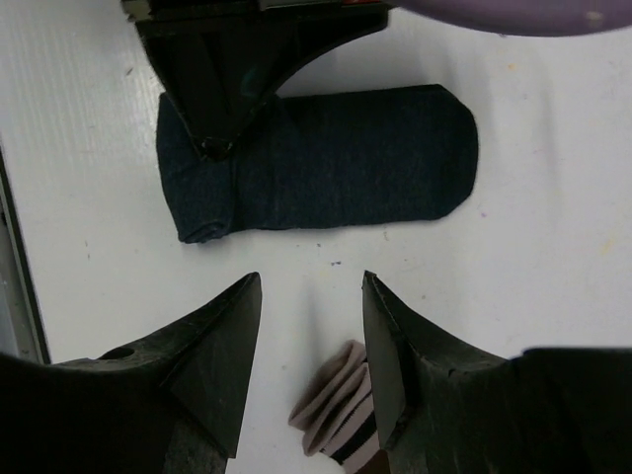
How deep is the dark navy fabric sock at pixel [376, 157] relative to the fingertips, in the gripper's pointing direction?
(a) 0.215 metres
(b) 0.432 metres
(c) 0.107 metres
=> c
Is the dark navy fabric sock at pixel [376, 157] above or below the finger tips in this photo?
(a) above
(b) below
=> a
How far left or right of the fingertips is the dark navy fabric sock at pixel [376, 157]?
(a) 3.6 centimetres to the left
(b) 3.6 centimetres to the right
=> b
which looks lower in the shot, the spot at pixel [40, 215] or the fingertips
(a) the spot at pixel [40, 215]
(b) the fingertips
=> b
